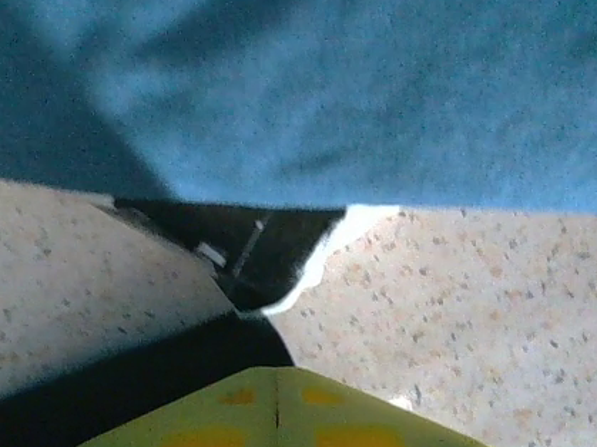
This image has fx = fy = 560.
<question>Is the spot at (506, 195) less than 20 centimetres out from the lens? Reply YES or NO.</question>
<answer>YES</answer>
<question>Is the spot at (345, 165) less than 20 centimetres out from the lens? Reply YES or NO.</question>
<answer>YES</answer>
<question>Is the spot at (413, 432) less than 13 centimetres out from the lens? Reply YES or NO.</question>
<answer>YES</answer>
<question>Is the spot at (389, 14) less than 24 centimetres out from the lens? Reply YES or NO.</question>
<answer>YES</answer>
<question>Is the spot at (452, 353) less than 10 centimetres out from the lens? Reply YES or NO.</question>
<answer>NO</answer>
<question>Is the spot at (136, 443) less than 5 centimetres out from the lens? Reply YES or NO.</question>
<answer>NO</answer>
